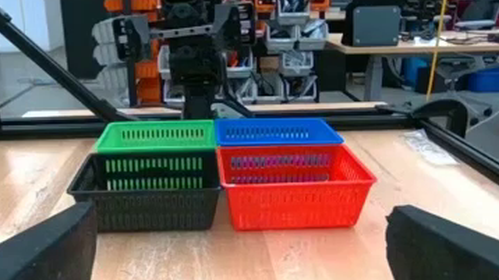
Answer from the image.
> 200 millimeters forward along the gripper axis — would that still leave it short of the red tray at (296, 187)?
yes
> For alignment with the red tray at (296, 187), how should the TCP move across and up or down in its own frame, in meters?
0.084 meters to the right, 0.133 meters down
